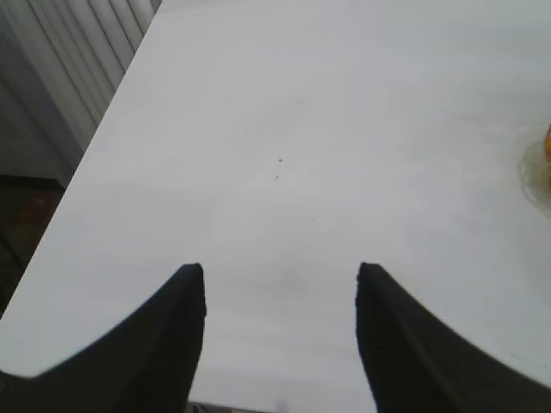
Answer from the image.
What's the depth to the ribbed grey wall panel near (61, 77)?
851 mm
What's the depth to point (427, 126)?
442 mm
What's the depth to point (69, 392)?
65 mm
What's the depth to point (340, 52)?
516 mm
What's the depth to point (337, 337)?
327 mm
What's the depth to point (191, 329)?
108 mm
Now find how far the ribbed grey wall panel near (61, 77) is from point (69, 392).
912 mm
